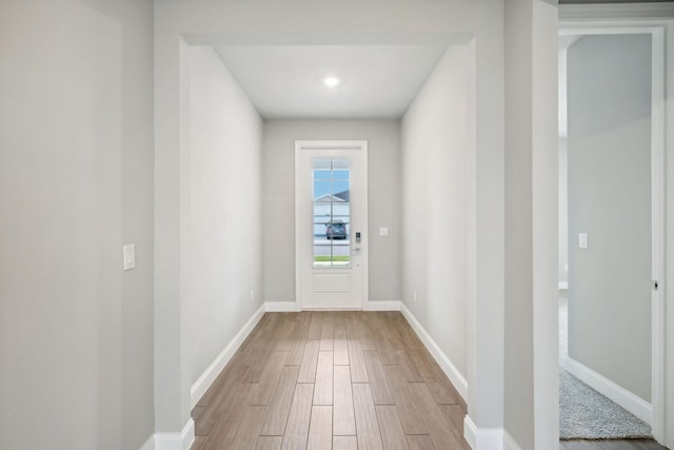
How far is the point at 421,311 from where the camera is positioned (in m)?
3.74

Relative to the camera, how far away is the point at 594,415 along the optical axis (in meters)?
2.23

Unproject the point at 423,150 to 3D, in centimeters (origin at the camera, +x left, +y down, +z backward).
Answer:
(-91, -78, -361)

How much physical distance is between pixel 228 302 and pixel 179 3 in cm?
233

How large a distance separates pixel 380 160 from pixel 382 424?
136 inches

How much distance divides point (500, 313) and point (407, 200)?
2625 mm

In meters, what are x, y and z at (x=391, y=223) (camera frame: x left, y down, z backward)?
(-0.76, -0.01, -4.87)

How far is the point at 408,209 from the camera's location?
14.3ft

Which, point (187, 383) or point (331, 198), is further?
point (331, 198)

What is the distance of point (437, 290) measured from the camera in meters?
3.18

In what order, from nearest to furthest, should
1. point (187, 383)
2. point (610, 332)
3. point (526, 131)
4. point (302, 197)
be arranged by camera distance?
point (526, 131) < point (187, 383) < point (610, 332) < point (302, 197)

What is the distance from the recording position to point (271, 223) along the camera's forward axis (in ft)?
15.9

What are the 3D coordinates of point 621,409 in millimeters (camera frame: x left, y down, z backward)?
(-1895, 1226, -2301)

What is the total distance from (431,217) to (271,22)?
2207mm

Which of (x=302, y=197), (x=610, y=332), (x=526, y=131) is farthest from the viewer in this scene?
(x=302, y=197)

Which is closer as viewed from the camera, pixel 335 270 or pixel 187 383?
pixel 187 383

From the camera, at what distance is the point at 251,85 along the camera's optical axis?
3578mm

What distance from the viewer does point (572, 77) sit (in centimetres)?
281

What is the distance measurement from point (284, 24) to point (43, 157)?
1314 mm

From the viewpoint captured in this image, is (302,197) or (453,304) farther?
(302,197)

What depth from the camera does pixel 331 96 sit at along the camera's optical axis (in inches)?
153

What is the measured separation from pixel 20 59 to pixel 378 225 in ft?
13.6

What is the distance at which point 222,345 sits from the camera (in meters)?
3.02
